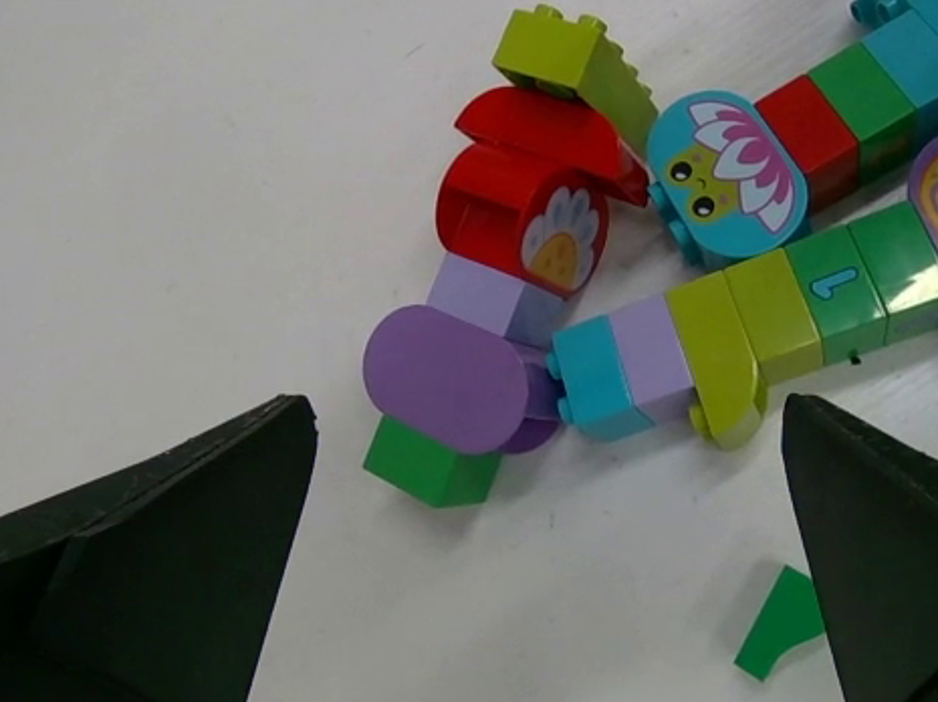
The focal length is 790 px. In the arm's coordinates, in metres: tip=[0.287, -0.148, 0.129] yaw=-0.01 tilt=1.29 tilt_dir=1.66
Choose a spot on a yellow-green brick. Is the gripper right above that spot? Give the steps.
Yellow-green brick: at (775, 315)
Where the gripper would land: (671, 505)
Error right in the picture ~ 0.041 m
Error up in the picture ~ 0.047 m
Picture right, in the arm's axes = (cos(yaw), sin(yaw)) = (cos(-0.01), sin(-0.01)) = (1.000, -0.010)
Picture up, in the arm's axes = (-sin(yaw), cos(yaw)) = (0.010, 1.000)
Move = error right * picture right + error up * picture up = 0.041 * (1.000, -0.010) + 0.047 * (0.010, 1.000) = (0.041, 0.047) m
Target = tip + move = (0.287, -0.148) + (0.041, 0.047) = (0.328, -0.101) m
Length of the move = sqrt(0.041**2 + 0.047**2) = 0.062 m
Lined up (within 0.02 m)? 0.062 >= 0.02, so no
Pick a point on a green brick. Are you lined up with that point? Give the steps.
Green brick: at (910, 279)
Where the gripper would land: (671, 505)
Error right in the picture ~ 0.078 m
Error up in the picture ~ 0.054 m
Picture right, in the arm's axes = (cos(yaw), sin(yaw)) = (cos(-0.01), sin(-0.01)) = (1.000, -0.010)
Picture up, in the arm's axes = (-sin(yaw), cos(yaw)) = (0.010, 1.000)
Move = error right * picture right + error up * picture up = 0.078 * (1.000, -0.010) + 0.054 * (0.010, 1.000) = (0.079, 0.053) m
Target = tip + move = (0.287, -0.148) + (0.079, 0.053) = (0.366, -0.095) m
Length of the move = sqrt(0.079**2 + 0.053**2) = 0.095 m
Lined up (within 0.02 m)? 0.095 >= 0.02, so no
